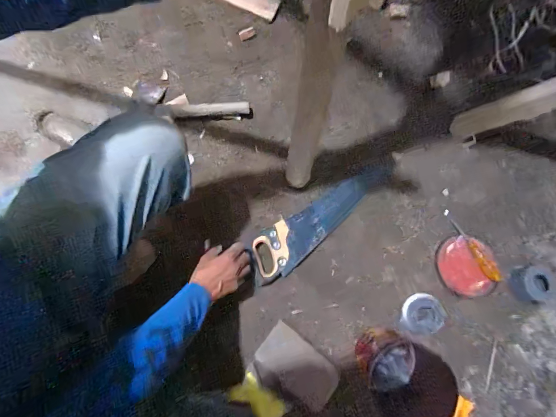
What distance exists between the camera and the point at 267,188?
74.7 centimetres

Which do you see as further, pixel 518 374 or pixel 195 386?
pixel 518 374

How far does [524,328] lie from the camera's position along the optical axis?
2.309ft

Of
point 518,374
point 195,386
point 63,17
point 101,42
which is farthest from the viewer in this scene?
point 101,42

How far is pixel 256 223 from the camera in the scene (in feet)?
2.347

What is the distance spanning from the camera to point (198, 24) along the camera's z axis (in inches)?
30.56

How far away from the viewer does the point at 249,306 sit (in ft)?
2.250

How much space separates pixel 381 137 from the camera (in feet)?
2.497

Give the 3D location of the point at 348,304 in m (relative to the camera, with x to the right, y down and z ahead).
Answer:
(0.171, 0.232, 0.688)

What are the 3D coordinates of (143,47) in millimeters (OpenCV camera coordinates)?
(-360, -431, 759)

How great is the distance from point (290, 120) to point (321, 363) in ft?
1.981

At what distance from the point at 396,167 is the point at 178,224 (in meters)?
0.581

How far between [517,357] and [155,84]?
1.122 metres

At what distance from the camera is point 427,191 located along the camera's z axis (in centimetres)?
74.6

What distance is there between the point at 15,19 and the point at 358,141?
67.8cm

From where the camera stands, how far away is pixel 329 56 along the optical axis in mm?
808

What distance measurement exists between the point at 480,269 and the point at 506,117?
1.188ft

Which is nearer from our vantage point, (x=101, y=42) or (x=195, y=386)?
(x=195, y=386)

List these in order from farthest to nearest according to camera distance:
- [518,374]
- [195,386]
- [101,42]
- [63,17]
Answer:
[101,42] > [518,374] > [195,386] > [63,17]

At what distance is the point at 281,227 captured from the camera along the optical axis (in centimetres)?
69.9

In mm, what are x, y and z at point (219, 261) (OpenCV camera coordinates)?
(-120, 108, 581)

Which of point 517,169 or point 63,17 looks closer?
point 63,17

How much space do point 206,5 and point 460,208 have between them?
864mm
